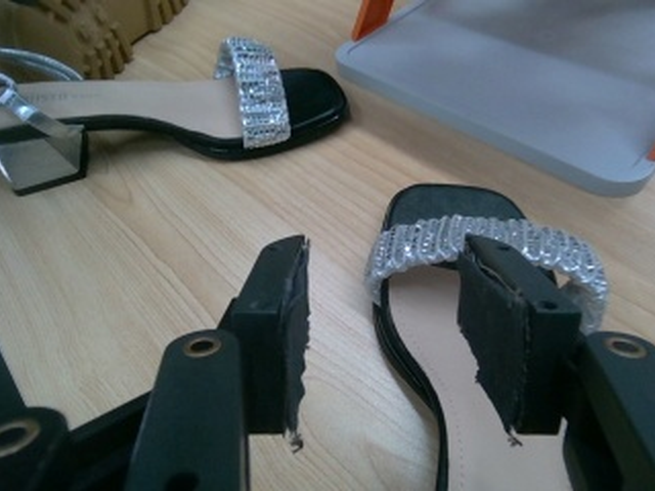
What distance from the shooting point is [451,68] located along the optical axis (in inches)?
12.84

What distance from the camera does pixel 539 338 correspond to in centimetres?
7.1

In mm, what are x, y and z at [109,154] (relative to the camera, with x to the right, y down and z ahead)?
(-157, -66, 328)

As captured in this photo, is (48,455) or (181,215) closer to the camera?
(48,455)

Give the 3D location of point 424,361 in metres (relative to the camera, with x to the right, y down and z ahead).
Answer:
(0.041, 0.048, 0.184)

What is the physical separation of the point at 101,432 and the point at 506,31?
389 mm

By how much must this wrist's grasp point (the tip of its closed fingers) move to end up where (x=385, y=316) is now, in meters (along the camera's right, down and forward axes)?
(0.013, 0.026, 0.092)

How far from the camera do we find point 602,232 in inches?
9.09

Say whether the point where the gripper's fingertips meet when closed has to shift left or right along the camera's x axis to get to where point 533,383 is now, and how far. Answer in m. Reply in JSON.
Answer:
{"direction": "right", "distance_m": 0.021}

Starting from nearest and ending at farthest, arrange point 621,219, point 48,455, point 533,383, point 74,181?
point 48,455
point 533,383
point 621,219
point 74,181

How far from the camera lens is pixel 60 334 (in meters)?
0.237

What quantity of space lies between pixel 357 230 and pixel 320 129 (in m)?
0.086

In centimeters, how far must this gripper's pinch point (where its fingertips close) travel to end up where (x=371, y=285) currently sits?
9.4

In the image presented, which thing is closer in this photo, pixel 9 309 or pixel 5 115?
pixel 9 309

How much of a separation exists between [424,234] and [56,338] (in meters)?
0.195

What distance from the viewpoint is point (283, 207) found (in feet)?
0.892

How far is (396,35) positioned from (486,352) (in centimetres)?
33.6

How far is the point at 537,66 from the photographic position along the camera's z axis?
316 millimetres

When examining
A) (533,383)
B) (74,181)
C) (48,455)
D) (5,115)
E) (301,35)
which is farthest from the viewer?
(301,35)

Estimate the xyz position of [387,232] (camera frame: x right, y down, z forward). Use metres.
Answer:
(0.029, -0.006, 0.210)

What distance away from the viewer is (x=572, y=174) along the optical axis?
251 mm

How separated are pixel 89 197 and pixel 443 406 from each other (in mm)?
260

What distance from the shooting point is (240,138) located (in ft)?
0.970

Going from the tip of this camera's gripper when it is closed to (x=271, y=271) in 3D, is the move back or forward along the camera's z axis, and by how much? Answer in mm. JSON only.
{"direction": "back", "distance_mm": 25}

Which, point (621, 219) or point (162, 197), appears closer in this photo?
point (621, 219)

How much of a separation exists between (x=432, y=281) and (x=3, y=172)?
0.286 meters

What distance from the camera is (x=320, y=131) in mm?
301
